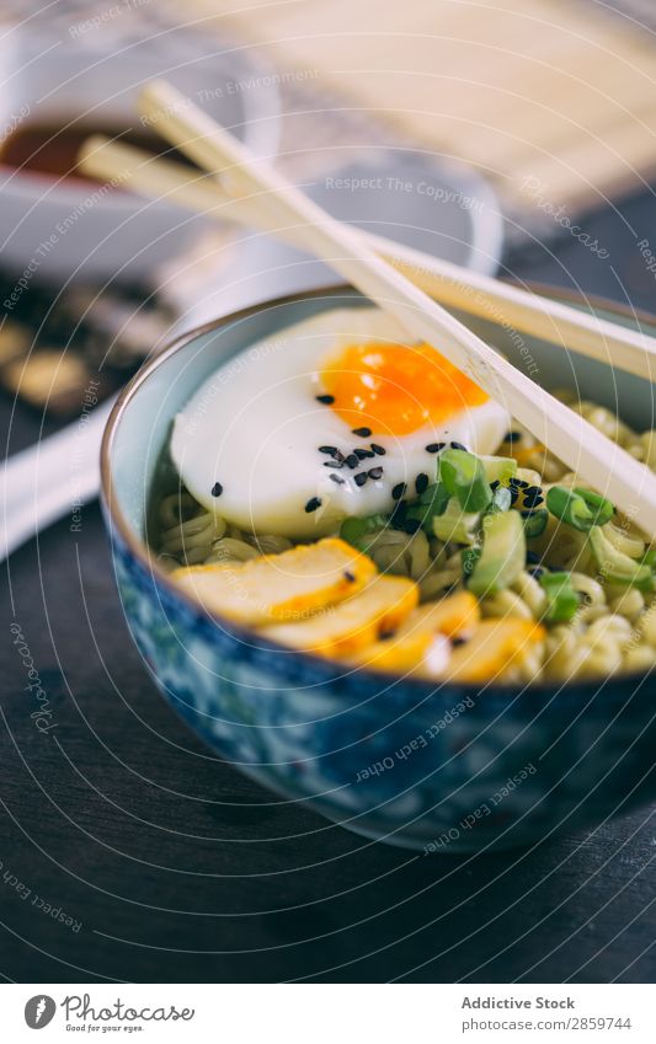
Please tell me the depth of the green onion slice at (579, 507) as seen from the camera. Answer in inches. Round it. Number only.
12
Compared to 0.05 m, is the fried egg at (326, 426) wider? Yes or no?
No.
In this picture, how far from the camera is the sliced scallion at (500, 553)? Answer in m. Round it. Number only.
0.30
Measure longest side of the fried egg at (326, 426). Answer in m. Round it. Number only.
0.06
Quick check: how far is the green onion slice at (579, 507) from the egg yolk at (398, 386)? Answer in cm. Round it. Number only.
5
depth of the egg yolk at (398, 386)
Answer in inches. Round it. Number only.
13
